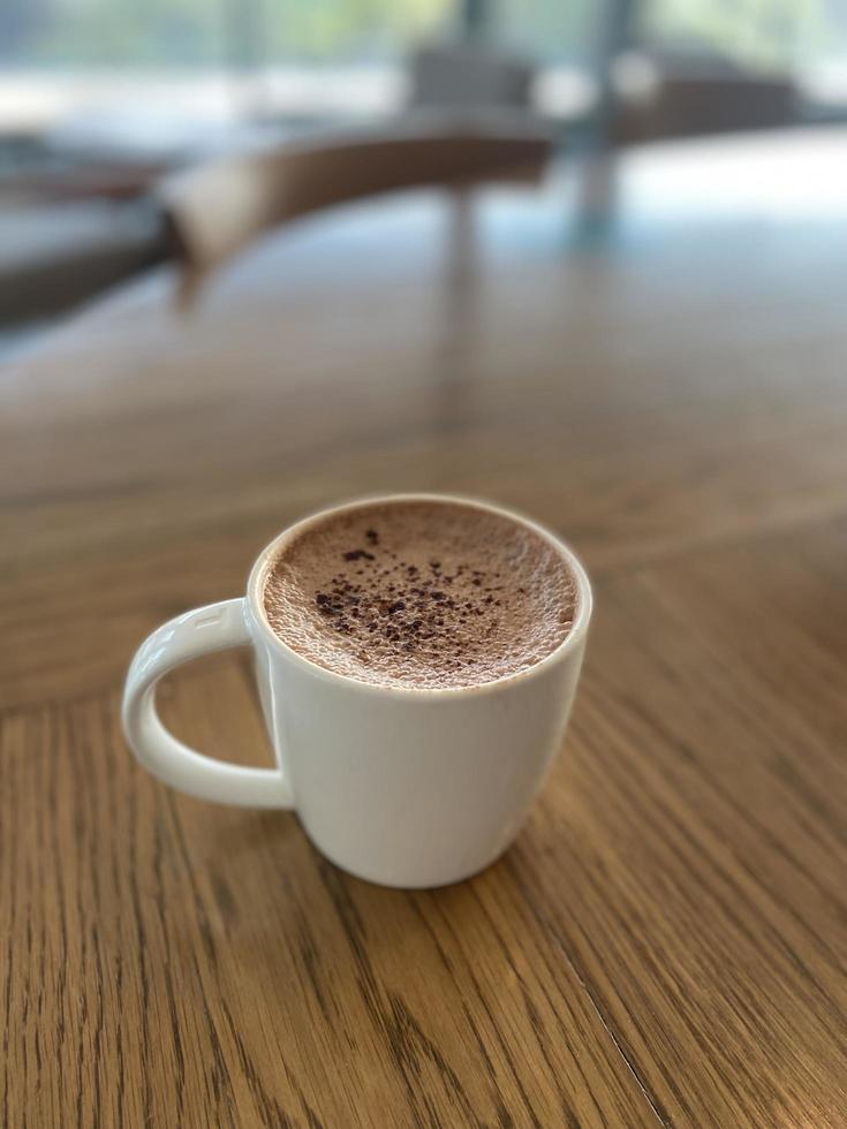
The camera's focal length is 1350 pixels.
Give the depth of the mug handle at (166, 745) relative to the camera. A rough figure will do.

It's roughly 35 centimetres from the lens.

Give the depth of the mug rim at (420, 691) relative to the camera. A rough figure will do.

It's roughly 31 centimetres from the lens.

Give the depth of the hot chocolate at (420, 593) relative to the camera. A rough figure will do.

It's roughly 35 centimetres from the lens.

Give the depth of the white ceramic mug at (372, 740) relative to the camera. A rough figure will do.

It's roughly 32 centimetres from the lens.

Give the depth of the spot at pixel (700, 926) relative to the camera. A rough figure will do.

It's roughly 34 centimetres from the lens.

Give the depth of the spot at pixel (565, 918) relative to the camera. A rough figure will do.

It's roughly 35 centimetres from the lens.

